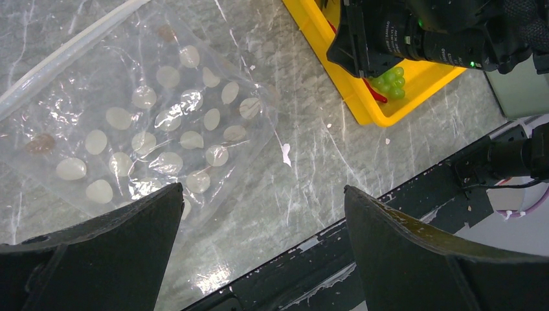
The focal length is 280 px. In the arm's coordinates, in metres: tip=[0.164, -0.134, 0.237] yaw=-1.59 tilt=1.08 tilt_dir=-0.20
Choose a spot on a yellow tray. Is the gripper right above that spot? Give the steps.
Yellow tray: pixel (359, 100)
Going straight down, the gripper lands at: (215, 197)
Offset right in the image ≈ 0.191 m
Offset up in the image ≈ 0.139 m
Image right, in the arm's axes = (cos(yaw), sin(yaw)) = (cos(-1.59), sin(-1.59)) = (-0.019, -1.000)
Image up, in the arm's axes = (-sin(yaw), cos(yaw)) = (1.000, -0.019)
Move = offset right * image right + offset up * image up = 0.191 * (-0.019, -1.000) + 0.139 * (1.000, -0.019) = (0.135, -0.194) m
Target = tip + move = (0.164, -0.134) + (0.135, -0.194) = (0.299, -0.328) m
Length of the move = sqrt(0.135^2 + (-0.194)^2) = 0.236 m
Lined up (within 0.02 m)? 0.236 >= 0.02, so no
